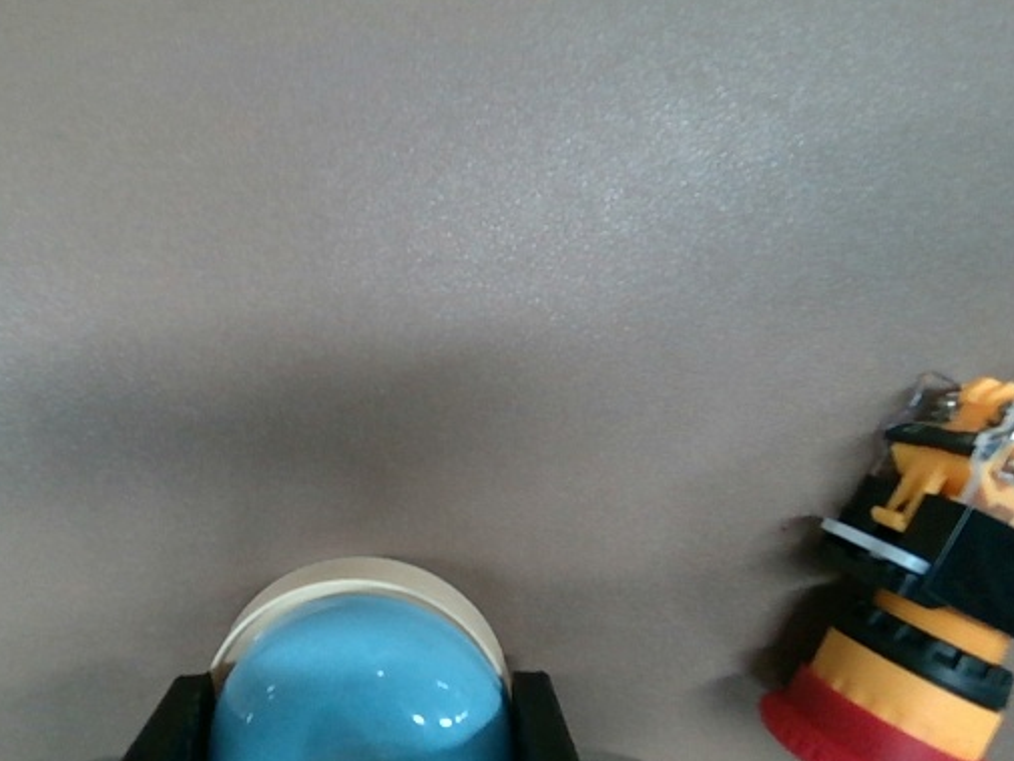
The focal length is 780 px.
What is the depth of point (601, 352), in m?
0.149
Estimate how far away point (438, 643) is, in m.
0.133
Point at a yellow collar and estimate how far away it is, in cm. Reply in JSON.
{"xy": [906, 693], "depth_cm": 12.8}
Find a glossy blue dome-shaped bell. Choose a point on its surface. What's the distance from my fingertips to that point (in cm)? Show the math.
Where the fingertips would meet: at (361, 707), depth ≈ 16.4 cm
Glossy blue dome-shaped bell: at (360, 753), depth ≈ 12.4 cm
Forward = object depth − fingertip depth = 12.4 − 16.4 = -4.0 cm
Right of the fingertips ≈ 0.3 cm
Down from the fingertips ≈ -0.7 cm
Distance = √(forward² + right² + down²) = √((-4.0)² + 0.3² + (-0.7)²) = 4.1 cm
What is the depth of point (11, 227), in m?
0.151
